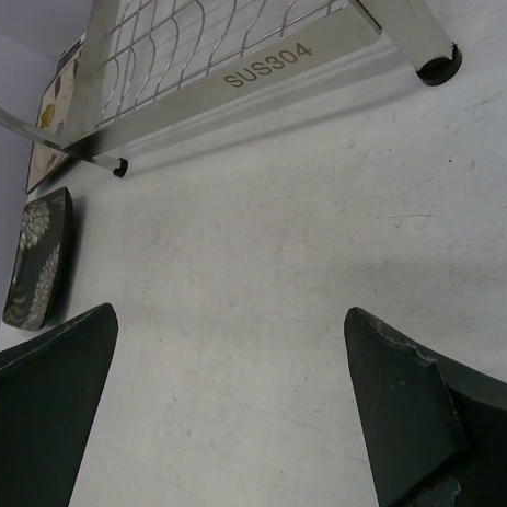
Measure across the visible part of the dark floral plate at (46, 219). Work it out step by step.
Physical size: about 19.7 cm
Edge pixels: (26, 329), (53, 191)
Size in pixels = sqrt((53 - 26)^2 + (329 - 191)^2) = 141 px
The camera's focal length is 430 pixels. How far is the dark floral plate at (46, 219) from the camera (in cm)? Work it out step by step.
Depth = focal length * physical size / size in pixels = 430 * 19.7 / 141 = 60.1 cm
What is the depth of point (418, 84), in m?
0.247
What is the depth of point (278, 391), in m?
0.276
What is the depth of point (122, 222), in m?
0.488
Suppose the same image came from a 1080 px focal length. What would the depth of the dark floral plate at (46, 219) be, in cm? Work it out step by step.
Depth = focal length * physical size / size in pixels = 1080 * 19.7 / 141 = 150.9 cm
